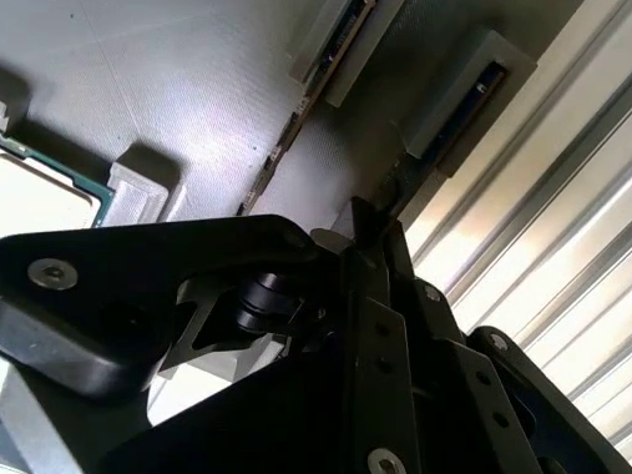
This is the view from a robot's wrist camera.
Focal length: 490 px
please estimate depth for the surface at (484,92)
Somewhere near 11.8 cm.
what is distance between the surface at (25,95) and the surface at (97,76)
Approximately 2.2 cm.
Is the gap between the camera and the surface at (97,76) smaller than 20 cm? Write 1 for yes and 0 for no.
1
